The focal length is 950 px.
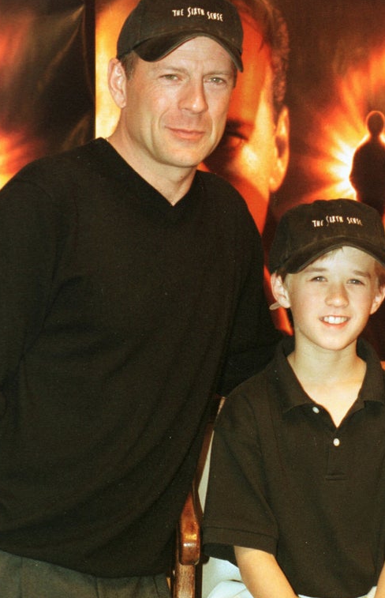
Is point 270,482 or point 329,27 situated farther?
point 329,27

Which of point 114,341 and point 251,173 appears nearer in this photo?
point 114,341

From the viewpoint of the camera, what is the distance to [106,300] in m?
1.96

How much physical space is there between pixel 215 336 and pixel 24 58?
73.4 inches

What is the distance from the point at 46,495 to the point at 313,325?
743 mm

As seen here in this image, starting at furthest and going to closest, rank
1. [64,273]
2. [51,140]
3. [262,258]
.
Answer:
[51,140]
[262,258]
[64,273]

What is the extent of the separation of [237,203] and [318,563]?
0.88m

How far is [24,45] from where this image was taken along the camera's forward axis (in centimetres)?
357

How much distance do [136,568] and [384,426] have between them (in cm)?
68

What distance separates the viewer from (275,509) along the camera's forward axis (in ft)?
7.15

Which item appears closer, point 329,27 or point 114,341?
point 114,341

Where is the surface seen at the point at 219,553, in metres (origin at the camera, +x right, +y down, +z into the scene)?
(0.06, 0.60, 2.24)

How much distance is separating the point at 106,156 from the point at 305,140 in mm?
1745

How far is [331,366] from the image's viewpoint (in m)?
2.30

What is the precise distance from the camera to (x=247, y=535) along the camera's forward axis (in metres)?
2.12

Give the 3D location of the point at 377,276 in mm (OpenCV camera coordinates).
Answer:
(451, -56, 2319)

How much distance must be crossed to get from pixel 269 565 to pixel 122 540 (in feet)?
1.15

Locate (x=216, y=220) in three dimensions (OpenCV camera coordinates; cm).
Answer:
(6, -18, 223)

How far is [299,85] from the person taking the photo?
3671mm

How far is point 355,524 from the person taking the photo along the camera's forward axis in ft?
7.11

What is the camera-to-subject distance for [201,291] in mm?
2098

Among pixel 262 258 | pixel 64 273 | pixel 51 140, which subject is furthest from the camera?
pixel 51 140

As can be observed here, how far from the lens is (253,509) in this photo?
7.10 feet
